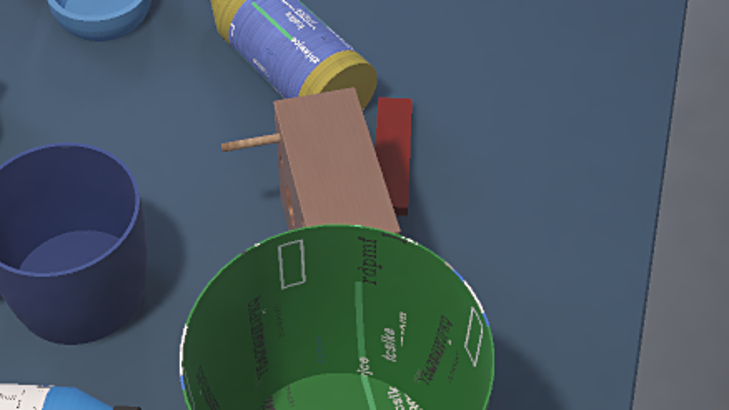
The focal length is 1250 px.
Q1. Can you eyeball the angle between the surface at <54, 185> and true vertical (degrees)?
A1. 3

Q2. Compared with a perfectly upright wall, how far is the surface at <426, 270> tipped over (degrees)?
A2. 1

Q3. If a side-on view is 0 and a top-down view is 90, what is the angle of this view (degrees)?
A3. 53

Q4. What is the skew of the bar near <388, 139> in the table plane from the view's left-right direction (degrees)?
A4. 87

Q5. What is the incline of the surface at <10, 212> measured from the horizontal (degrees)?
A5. 86

